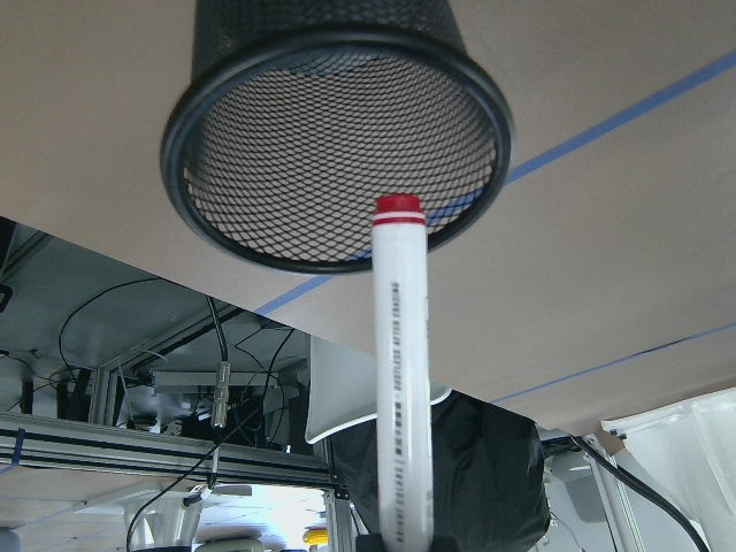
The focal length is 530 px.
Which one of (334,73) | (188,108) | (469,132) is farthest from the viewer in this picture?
(334,73)

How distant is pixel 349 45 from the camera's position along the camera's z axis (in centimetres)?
11.0

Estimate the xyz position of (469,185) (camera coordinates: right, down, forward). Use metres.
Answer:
(0.031, -0.028, 0.162)

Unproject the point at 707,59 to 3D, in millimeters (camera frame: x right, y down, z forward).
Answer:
(160, -103, 251)

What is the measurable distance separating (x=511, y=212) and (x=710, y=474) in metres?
0.711

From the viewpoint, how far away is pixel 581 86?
0.843ft

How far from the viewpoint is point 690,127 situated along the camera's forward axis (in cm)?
29.0

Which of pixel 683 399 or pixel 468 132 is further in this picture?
pixel 683 399

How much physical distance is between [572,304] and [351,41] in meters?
0.409

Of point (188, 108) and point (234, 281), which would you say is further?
point (234, 281)

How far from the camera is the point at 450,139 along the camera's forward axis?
0.170 metres

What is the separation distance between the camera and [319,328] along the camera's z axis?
450 millimetres

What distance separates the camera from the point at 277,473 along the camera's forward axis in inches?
45.10

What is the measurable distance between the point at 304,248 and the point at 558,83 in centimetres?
15.7

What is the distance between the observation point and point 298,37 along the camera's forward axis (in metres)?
0.109

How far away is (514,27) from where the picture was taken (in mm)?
225

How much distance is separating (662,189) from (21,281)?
5.817 feet

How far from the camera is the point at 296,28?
110 mm

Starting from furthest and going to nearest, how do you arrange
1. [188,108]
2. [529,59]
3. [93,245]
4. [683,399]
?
[683,399] > [93,245] > [529,59] > [188,108]

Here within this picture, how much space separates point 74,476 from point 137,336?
118.5cm

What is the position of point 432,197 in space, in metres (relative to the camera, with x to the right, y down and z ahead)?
(0.021, -0.027, 0.176)

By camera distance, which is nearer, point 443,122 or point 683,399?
point 443,122

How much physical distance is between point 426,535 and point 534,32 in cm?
20.2
